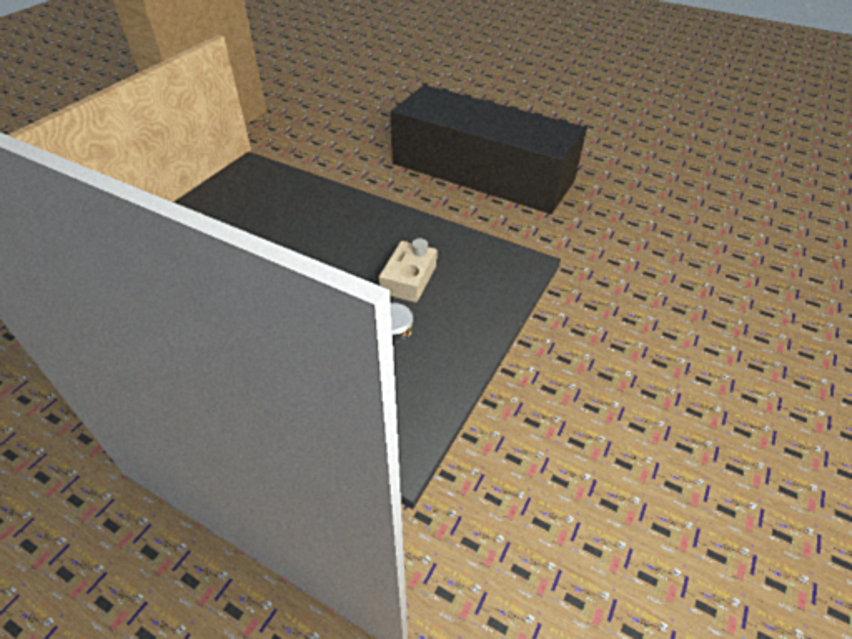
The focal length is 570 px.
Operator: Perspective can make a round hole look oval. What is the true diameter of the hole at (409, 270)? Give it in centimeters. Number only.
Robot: 4
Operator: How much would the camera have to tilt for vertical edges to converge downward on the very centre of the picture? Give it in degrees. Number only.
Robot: 43
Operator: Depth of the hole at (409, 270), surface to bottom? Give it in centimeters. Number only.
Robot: 3
